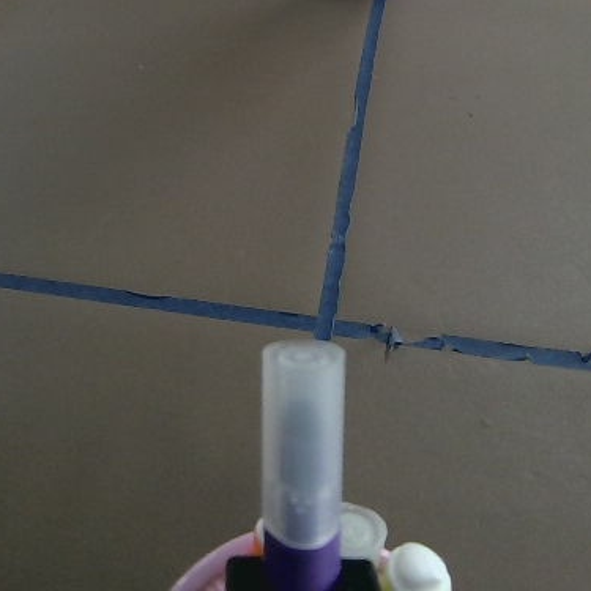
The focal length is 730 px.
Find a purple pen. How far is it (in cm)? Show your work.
Pixel: (301, 467)
Edges: (262, 465), (341, 465)
Apparent size = 341 - 262 = 79 px
Actual size ≈ 1.5 cm
Distance = focal length × actual size / apparent size = 730 × 1.5 / 79 = 13.9 cm
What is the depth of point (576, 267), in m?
0.394
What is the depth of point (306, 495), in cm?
13.8
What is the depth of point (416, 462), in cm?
32.5
